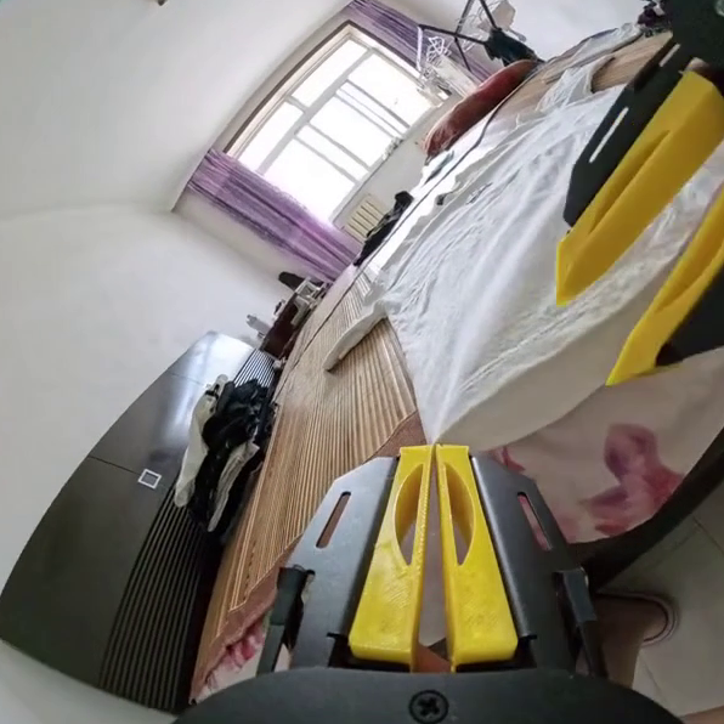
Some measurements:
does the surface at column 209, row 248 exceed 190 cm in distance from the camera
yes

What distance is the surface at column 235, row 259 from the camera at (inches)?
164.1

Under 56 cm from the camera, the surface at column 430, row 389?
yes

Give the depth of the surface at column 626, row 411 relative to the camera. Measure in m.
0.223

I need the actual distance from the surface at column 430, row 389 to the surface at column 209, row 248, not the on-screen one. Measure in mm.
4351

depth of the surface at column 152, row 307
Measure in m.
2.426

